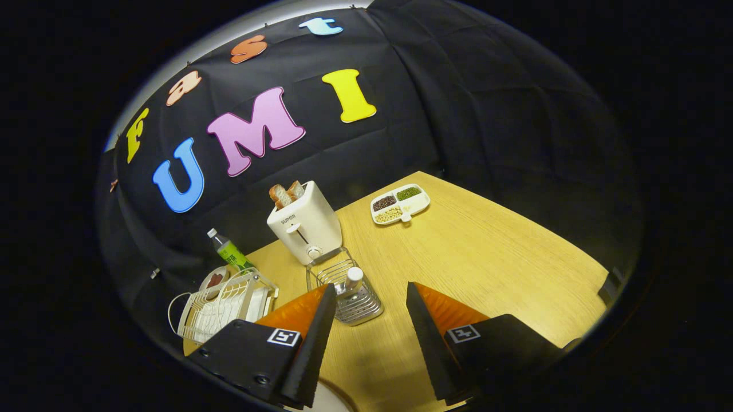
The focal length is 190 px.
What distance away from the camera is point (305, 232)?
0.361 metres

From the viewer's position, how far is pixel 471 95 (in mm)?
507

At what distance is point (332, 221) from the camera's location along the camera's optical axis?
440 millimetres

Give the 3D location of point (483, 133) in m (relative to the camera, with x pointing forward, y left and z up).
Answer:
(0.567, -0.430, 0.357)

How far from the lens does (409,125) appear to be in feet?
2.353

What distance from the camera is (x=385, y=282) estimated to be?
0.943 ft

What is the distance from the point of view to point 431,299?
109 millimetres

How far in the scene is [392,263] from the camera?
12.59 inches

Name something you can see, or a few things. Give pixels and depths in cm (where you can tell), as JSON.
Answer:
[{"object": "wire basket", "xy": [343, 298]}, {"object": "toaster", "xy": [304, 226], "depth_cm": 35.7}, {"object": "wooden table", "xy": [487, 257], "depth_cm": 24.1}, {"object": "dish rack", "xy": [226, 306]}]

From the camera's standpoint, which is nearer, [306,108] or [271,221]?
[271,221]

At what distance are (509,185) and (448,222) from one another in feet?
1.533

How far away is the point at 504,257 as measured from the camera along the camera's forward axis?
0.737 feet

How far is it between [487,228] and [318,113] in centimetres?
68.6

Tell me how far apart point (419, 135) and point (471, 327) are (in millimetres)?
838

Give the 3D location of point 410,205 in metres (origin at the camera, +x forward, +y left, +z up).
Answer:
(0.437, -0.093, 0.021)

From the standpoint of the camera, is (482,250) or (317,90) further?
(317,90)

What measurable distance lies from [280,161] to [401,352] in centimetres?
71.6

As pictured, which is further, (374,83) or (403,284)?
(374,83)
